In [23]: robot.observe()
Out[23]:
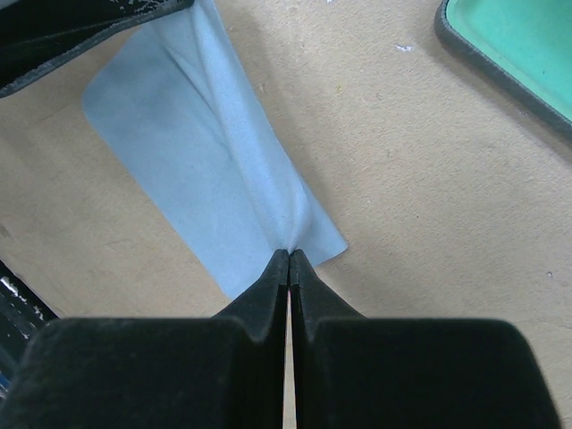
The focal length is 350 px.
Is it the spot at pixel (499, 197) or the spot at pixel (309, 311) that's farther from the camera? spot at pixel (499, 197)
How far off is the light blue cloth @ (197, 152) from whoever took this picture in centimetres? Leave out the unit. 16.7
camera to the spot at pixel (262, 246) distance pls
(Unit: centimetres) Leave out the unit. 17.3
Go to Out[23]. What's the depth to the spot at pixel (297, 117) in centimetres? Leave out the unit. 15.6
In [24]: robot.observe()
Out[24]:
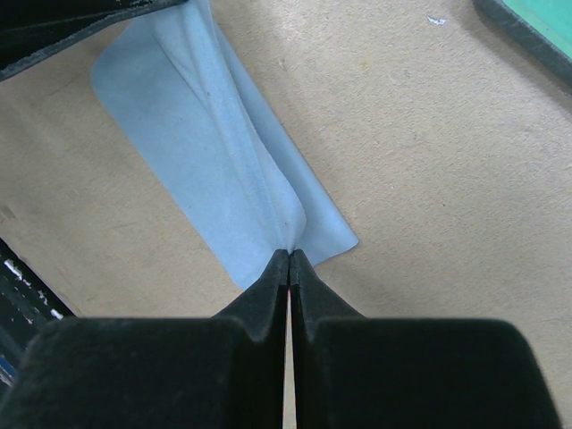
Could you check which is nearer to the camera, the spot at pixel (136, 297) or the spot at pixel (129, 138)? spot at pixel (129, 138)
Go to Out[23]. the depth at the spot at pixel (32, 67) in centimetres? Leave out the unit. 11.3
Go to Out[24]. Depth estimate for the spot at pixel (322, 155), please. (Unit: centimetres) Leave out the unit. 15.2
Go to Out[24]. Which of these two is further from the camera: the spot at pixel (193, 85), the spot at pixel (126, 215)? spot at pixel (126, 215)
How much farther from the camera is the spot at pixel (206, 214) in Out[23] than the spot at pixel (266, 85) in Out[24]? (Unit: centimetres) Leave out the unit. 2.6
